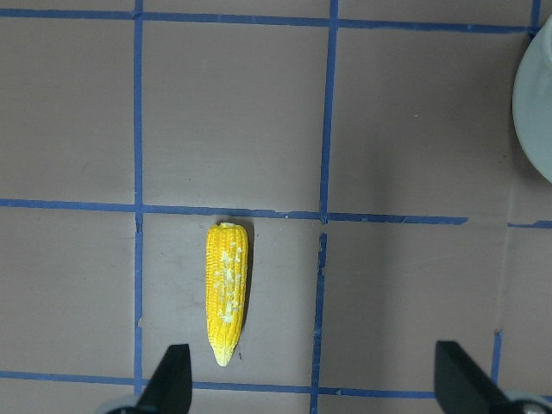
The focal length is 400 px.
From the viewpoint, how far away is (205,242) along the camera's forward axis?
0.522 metres

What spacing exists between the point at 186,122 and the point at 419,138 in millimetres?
293

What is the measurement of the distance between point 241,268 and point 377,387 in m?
0.253

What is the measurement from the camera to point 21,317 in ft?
1.762

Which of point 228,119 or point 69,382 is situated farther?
point 69,382

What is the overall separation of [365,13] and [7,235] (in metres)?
0.537

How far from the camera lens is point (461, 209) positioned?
0.511 metres

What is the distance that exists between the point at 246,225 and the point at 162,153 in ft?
0.460

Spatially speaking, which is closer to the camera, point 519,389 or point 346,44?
point 346,44

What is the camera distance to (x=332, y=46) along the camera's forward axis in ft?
1.608

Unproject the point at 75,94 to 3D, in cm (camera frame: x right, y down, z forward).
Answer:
(-25.5, -14.3, 50.1)

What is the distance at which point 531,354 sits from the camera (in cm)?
53.2

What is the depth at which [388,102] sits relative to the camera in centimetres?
49.7

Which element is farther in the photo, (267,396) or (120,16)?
(267,396)

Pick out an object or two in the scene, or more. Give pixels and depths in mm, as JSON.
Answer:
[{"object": "corn", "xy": [227, 288], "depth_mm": 481}]

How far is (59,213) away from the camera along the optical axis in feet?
1.704

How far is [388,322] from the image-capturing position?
20.88 inches

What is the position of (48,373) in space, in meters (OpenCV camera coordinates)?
(-0.315, 0.225, 0.546)
